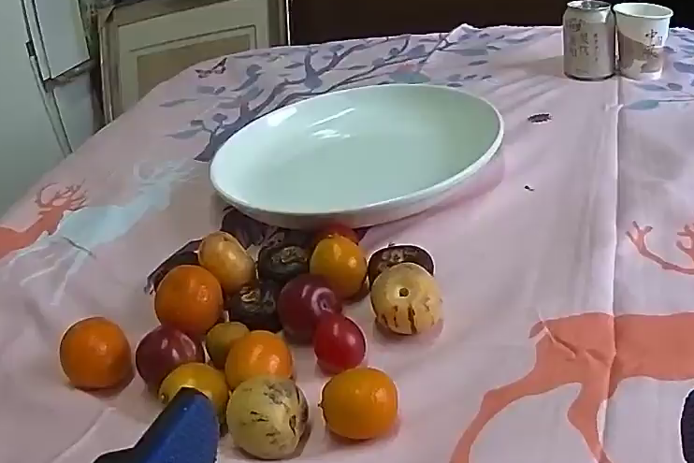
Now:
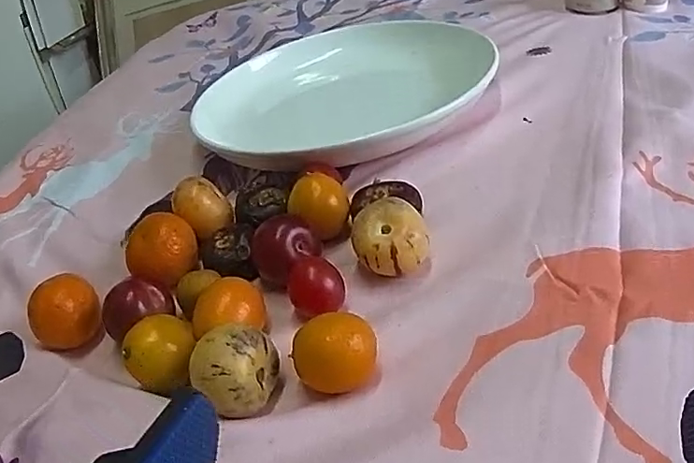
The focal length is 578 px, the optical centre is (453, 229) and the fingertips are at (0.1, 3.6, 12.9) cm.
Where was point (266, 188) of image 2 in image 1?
[287, 246]
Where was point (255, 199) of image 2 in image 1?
[278, 256]
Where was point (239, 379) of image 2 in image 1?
[276, 425]
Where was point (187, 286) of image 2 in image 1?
[217, 337]
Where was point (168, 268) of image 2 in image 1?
[198, 319]
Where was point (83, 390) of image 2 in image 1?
[114, 427]
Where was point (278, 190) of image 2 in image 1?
[299, 248]
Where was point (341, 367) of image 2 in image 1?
[367, 416]
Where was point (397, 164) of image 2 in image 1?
[409, 227]
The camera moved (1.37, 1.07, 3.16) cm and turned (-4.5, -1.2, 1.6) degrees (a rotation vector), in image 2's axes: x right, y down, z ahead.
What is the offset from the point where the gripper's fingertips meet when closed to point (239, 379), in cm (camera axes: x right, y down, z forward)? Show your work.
In image 1: (276, 425)
Lens distortion: large, but it mostly cancels out here
Without the rotation = (276, 425) rotated by (4.5, 1.2, -1.6) degrees = (298, 379)
Shift in x = 298 − 239 = 59 px
Pixels from centre = 298 − 453 = -155 px
Depth = (focal length × move right − pixels from centre × move ahead) / shift = (578 × 1.37 − (-155) × 3.16) / 59 = (791.86 − (-489.8)) / 59 = 1281.66 / 59 = 21.7 cm
Right of the camera ≈ -8.6 cm
Down from the camera ≈ 6.1 cm
From the fingertips = (right, down, depth) − fingertips = (-8.6, 6.1, 21.7) − (0.1, 3.6, 12.9) = (-8.7, 2.5, 8.8) cm
Between the fingers? no
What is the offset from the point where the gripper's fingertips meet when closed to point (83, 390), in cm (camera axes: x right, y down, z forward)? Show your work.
In image 1: (114, 427)
Lens distortion: too large to triangulate
Estimated depth ≈ 23.3 cm
Right of the camera ≈ -18.1 cm
Down from the camera ≈ 7.9 cm
From the fingertips = (right, down, depth) − fingertips = (-18.1, 7.9, 23.3) − (0.1, 3.6, 12.9) = (-18.2, 4.3, 10.4) cm
Between the fingers? no
